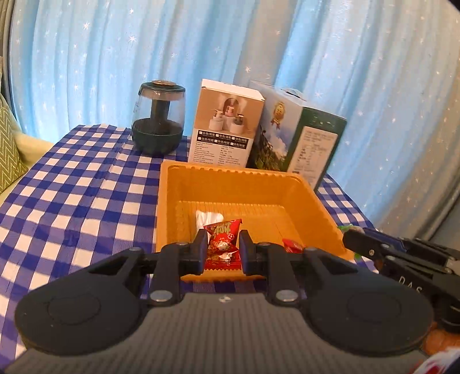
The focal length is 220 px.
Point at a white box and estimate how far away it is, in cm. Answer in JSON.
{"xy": [227, 124], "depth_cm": 43.6}
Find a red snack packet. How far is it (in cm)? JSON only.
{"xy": [223, 240], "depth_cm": 14.0}
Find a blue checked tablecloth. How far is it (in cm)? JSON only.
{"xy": [72, 187], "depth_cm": 32.5}
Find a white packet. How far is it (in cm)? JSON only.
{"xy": [208, 217], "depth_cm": 31.9}
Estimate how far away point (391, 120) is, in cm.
63.5
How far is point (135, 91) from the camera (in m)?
0.697
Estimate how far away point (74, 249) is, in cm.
23.4
